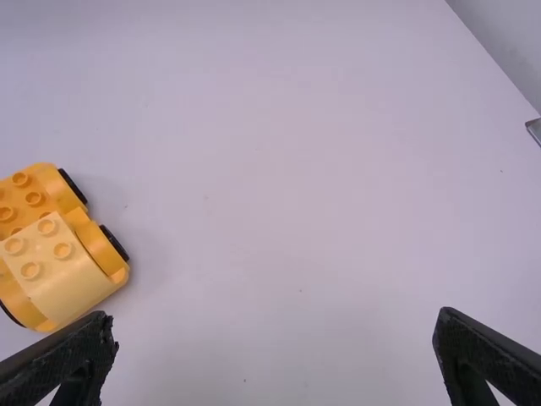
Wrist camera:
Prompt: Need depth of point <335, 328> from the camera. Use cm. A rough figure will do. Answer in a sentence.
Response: The camera is separated from point <335, 328> by 21 centimetres.

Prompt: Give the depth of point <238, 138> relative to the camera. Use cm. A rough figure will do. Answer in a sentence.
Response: Point <238, 138> appears at a camera distance of 26 centimetres.

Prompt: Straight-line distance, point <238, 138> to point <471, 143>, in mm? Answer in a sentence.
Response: The direct distance between point <238, 138> and point <471, 143> works out to 214 millimetres.

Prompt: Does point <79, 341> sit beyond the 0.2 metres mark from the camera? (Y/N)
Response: N

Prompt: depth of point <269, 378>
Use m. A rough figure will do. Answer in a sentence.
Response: The distance from the camera to point <269, 378> is 0.19 metres.

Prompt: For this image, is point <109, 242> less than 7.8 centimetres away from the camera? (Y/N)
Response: N

